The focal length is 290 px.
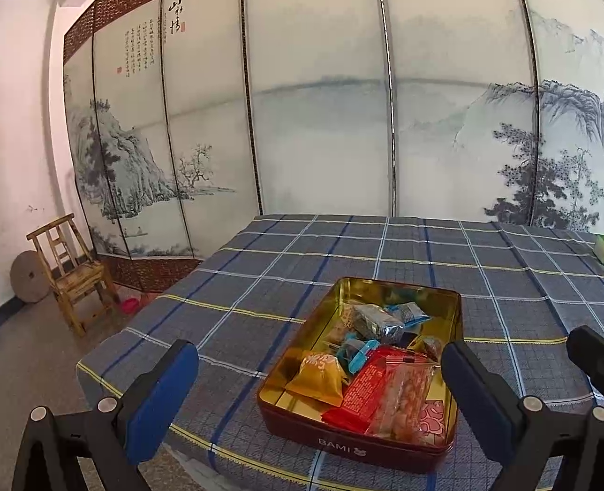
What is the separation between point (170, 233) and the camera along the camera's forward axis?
4.631 feet

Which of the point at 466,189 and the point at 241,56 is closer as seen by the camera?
the point at 466,189

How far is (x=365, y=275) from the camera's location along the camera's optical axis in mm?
507

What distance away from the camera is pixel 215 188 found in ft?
3.89

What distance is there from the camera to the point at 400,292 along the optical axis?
0.38 metres

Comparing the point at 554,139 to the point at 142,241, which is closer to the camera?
the point at 554,139

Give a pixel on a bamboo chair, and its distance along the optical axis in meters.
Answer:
(72, 268), 1.542 meters

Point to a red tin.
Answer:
(354,443)

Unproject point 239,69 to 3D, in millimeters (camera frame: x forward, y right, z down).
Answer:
(916, -241, -654)

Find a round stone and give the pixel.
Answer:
(30, 277)

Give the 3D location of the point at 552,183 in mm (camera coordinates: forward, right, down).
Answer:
(685, 836, -223)

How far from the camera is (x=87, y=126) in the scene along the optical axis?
4.132 ft

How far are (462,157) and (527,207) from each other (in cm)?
29.4

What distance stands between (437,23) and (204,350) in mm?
1046

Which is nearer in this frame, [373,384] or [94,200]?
[373,384]

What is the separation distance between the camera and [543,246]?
53.5 centimetres

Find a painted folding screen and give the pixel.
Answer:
(321, 104)

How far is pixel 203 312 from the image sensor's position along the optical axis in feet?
1.46

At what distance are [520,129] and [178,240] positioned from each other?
5.141 feet

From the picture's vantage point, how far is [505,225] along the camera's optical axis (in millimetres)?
676

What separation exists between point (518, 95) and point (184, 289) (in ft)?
3.51
